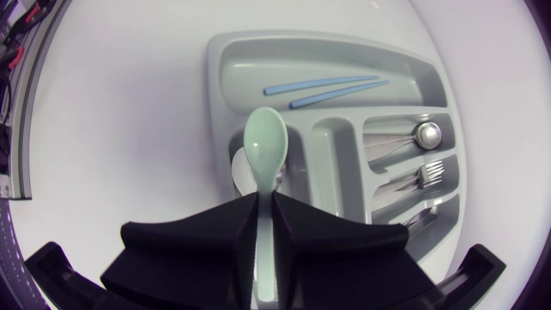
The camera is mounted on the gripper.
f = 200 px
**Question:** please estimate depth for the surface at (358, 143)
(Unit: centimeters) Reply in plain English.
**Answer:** Seen from the camera, the surface at (358, 143) lies at a depth of 15.8cm.

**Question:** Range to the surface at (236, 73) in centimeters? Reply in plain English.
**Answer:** The range from the camera to the surface at (236, 73) is 18.5cm.

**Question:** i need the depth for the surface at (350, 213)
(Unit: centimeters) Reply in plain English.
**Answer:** From the lens, the surface at (350, 213) is about 16.8cm away.

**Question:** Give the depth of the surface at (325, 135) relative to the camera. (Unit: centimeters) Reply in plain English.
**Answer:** The distance between the lens and the surface at (325, 135) is 18.4cm.

